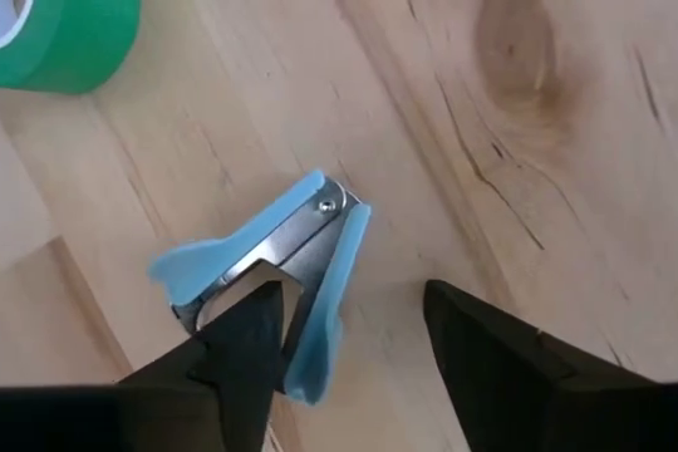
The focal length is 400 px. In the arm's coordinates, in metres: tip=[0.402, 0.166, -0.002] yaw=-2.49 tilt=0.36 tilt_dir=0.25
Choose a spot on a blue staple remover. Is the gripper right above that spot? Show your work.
Blue staple remover: at (303, 236)
Going straight down, the gripper lands at: (364, 290)
Offset right in the picture ≈ -0.013 m
Offset up in the picture ≈ 0.018 m
Picture right, in the arm's axes = (cos(yaw), sin(yaw)) = (cos(-2.49), sin(-2.49)) = (-0.795, -0.606)
Picture up, in the arm's axes = (-sin(yaw), cos(yaw)) = (0.606, -0.795)
Move = offset right * picture right + offset up * picture up = -0.013 * (-0.795, -0.606) + 0.018 * (0.606, -0.795) = (0.021, -0.006) m
New position = tip + move = (0.402, 0.166) + (0.021, -0.006) = (0.423, 0.160) m
Length of the move = sqrt(0.021^2 + (-0.006)^2) = 0.022 m
Lined up (within 0.02 m)? 0.022 >= 0.02, so no
